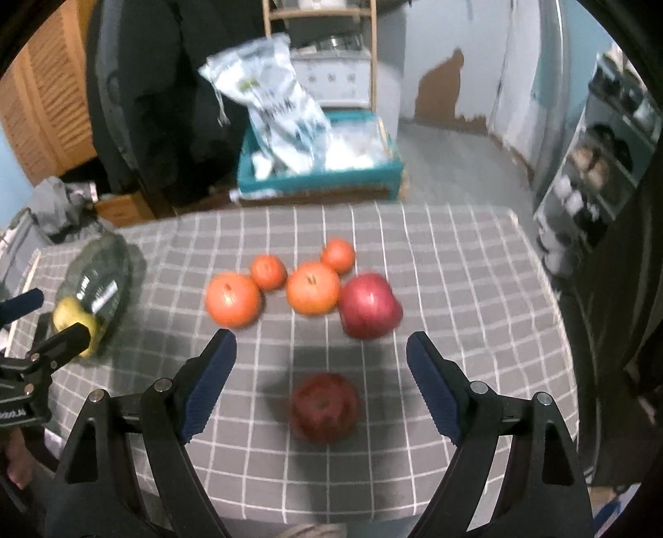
### Quick one: depth of the point at (347, 307)? Report lengths in cm.
It's about 25.6 cm away.

### What's the camera depth reading for the point at (361, 227)? Report lengths in cm.
Somewhere near 35.5 cm.

### As seen in the photo, which lies farther from the camera: the point at (130, 254) or the point at (421, 439)?
The point at (130, 254), it's more distant.

### I'd like to know the distance between the point at (166, 149) and the point at (429, 98). Report lengths in cm.
149.7 cm or so.

### The point at (429, 98) is how far from the camera? Report lengths in cm.
That's 123.8 cm.

### So how far away from us is the point at (166, 149) in this picture? Report lengths in cm.
About 50.9 cm from the camera.

